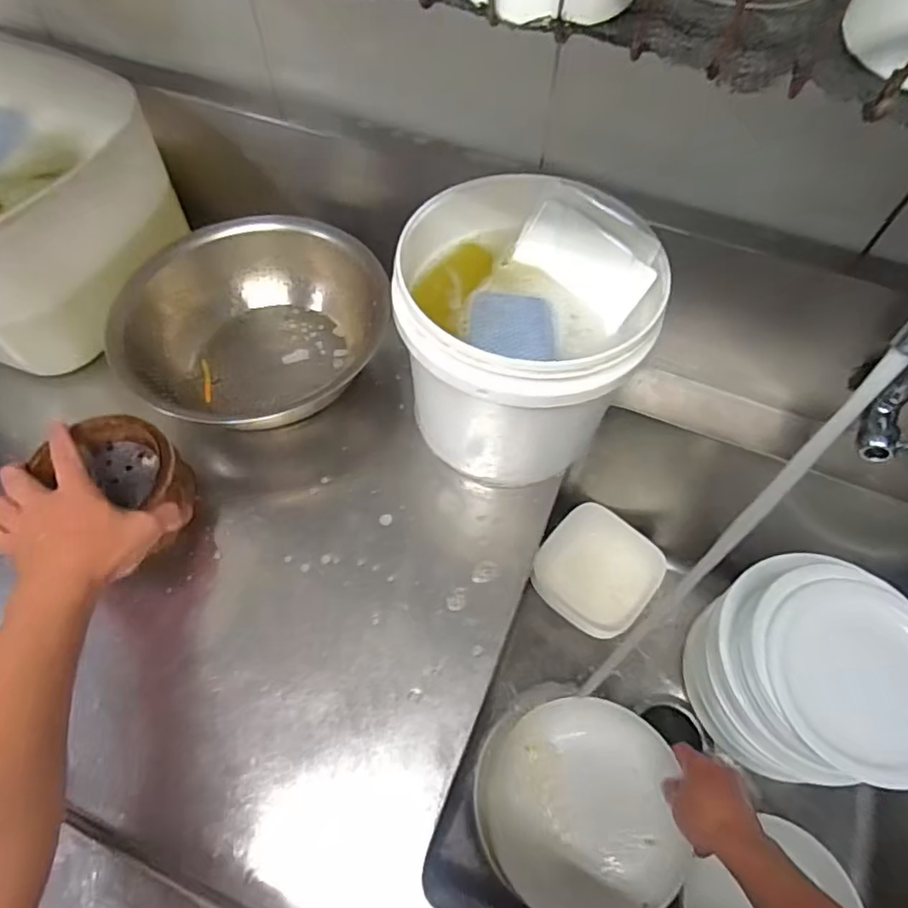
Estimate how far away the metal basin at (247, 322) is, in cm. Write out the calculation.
Endpoints: (106, 322), (387, 322)
Physical size ~ 29.4 cm
Apparent size = 387 - 106 = 281 px
Focal length ~ 600 px
Depth = focal length * physical size / apparent size = 600 * 29.4 / 281 = 62.8 cm
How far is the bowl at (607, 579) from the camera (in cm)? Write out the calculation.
Endpoints: (549, 535), (645, 609)
Physical size ~ 16.5 cm
Apparent size = sqrt((645 - 549)**2 + (609 - 535)**2) = 121 px
Depth = focal length * physical size / apparent size = 600 * 16.5 / 121 = 81.8 cm
